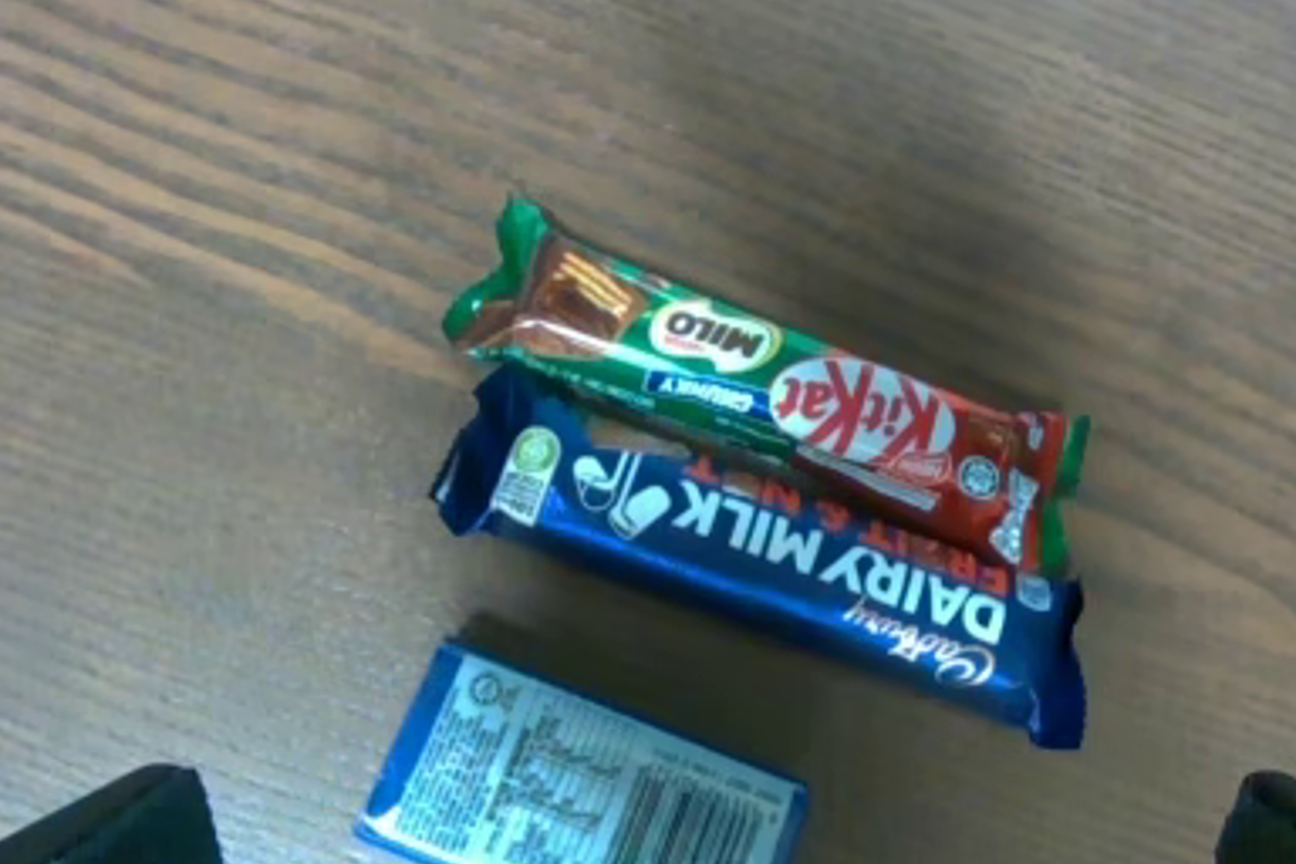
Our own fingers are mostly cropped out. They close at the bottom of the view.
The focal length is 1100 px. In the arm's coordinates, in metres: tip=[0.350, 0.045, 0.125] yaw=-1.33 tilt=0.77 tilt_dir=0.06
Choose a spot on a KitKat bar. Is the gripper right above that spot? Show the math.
KitKat bar: pixel (963, 470)
Where the gripper would land: (592, 800)
Gap right in the image ≈ 0.075 m
Gap up in the image ≈ 0.068 m
Image right, in the arm's axes = (cos(yaw), sin(yaw)) = (cos(-1.33), sin(-1.33)) = (0.238, -0.971)
Image up, in the arm's axes = (-sin(yaw), cos(yaw)) = (0.971, 0.238)
Move = gap right × image right + gap up × image up = 0.075 × (0.238, -0.971) + 0.068 × (0.971, 0.238) = (0.084, -0.057) m
New position = tip + move = (0.350, 0.045) + (0.084, -0.057) = (0.434, -0.012) m
Distance to move = √(0.084² + (-0.057)²) = 0.102 m
Lined up (within 0.02 m)? 0.102 ≥ 0.02, so no
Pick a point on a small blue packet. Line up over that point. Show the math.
Small blue packet: pixel (545, 798)
Where the gripper would land: (592, 800)
Gap right in the image ≈ -0.009 m
Gap up in the image ≈ 0.000 m
Image right, in the arm's axes = (cos(yaw), sin(yaw)) = (cos(-1.33), sin(-1.33)) = (0.238, -0.971)
Image up, in the arm's axes = (-sin(yaw), cos(yaw)) = (0.971, 0.238)
Move = gap right × image right + gap up × image up = -0.009 × (0.238, -0.971) + 0.000 × (0.971, 0.238) = (-0.002, 0.009) m
New position = tip + move = (0.350, 0.045) + (-0.002, 0.009) = (0.348, 0.054) m
Distance to move = √((-0.002)² + 0.009²) = 0.009 m
Lined up before the move (within 0.02 m)? 0.009 < 0.02, so yes
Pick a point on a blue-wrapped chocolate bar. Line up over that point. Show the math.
Blue-wrapped chocolate bar: pixel (568, 480)
Where the gripper would land: (592, 800)
Gap right in the image ≈ -0.008 m
Gap up in the image ≈ 0.062 m
Image right, in the arm's axes = (cos(yaw), sin(yaw)) = (cos(-1.33), sin(-1.33)) = (0.238, -0.971)
Image up, in the arm's axes = (-sin(yaw), cos(yaw)) = (0.971, 0.238)
Move = gap right × image right + gap up × image up = -0.008 × (0.238, -0.971) + 0.062 × (0.971, 0.238) = (0.058, 0.023) m
New position = tip + move = (0.350, 0.045) + (0.058, 0.023) = (0.408, 0.068) m
Distance to move = √(0.058² + 0.023²) = 0.062 m
Lined up before the move (within 0.02 m)? 0.062 ≥ 0.02, so no
